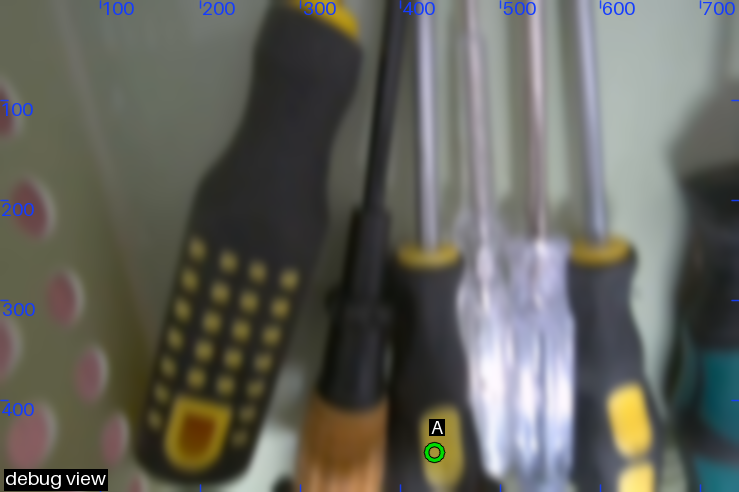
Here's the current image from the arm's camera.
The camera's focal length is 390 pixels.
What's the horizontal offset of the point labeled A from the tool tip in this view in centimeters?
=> Right 1.0 cm
